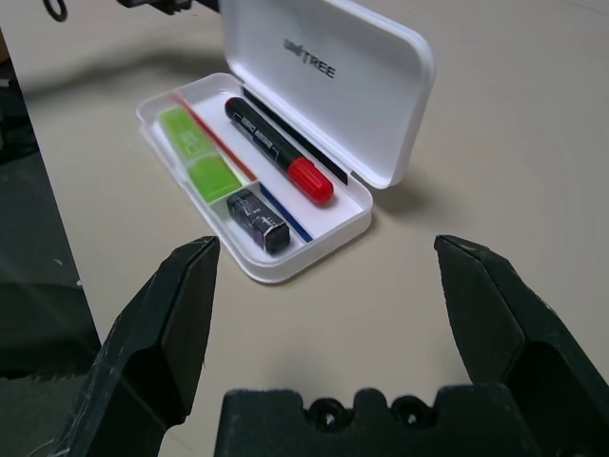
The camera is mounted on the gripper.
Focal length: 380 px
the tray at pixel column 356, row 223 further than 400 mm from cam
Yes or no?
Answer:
No
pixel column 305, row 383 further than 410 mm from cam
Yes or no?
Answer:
No
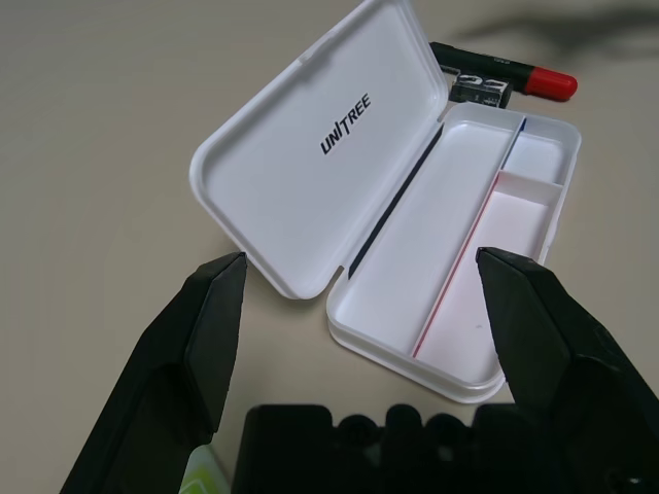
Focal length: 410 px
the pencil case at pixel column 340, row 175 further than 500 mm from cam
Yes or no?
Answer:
No
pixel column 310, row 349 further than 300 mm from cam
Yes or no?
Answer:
No
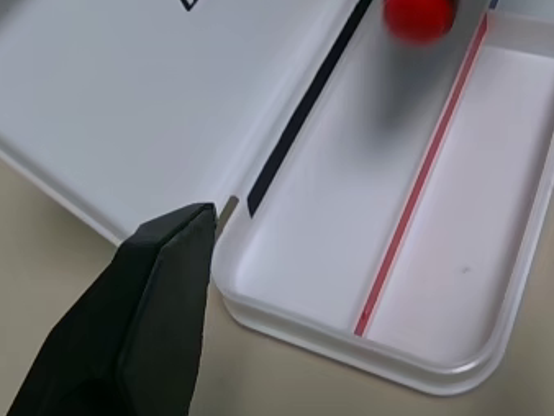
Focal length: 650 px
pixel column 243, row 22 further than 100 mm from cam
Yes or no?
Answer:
Yes
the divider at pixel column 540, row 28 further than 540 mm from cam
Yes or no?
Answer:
No
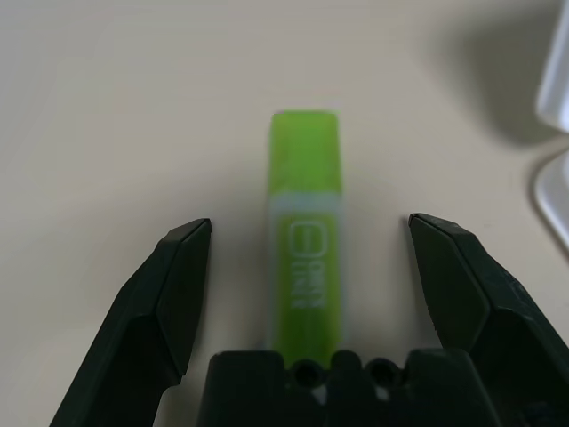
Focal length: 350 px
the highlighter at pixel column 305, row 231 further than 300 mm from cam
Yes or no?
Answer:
No
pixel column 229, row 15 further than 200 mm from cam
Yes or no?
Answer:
No
